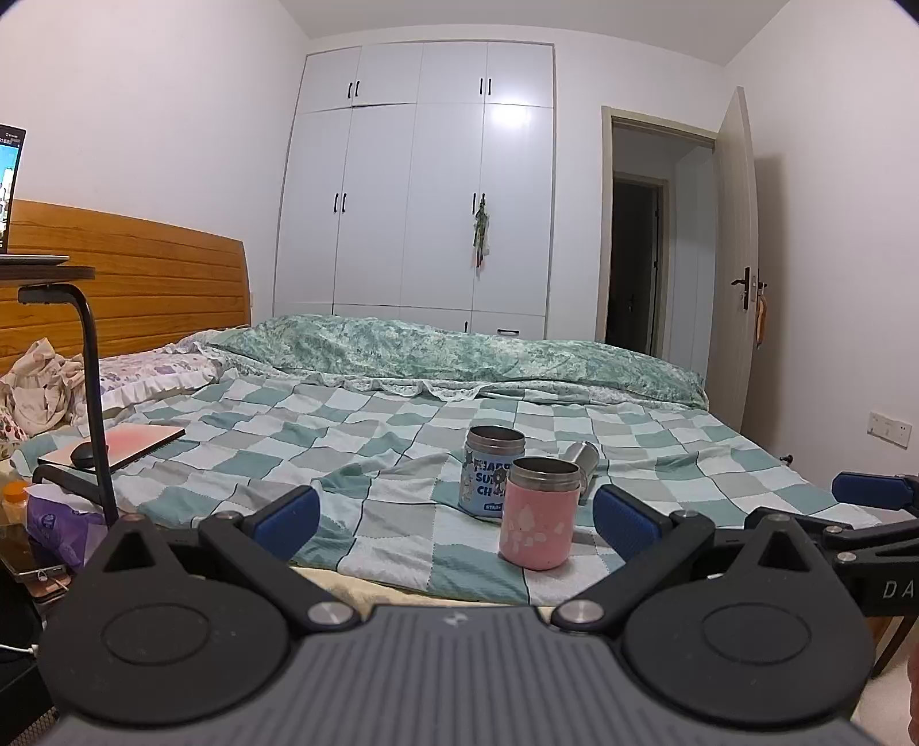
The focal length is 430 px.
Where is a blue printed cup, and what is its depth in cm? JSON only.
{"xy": [491, 471], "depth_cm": 53.5}
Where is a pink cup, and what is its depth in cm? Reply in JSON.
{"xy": [539, 512], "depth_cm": 41.7}
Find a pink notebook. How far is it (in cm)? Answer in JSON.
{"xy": [132, 445], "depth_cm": 61.7}
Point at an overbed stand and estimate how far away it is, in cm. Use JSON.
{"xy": [92, 373], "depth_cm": 30.1}
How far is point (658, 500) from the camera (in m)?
0.61
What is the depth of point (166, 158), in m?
1.37
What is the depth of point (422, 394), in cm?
125.6
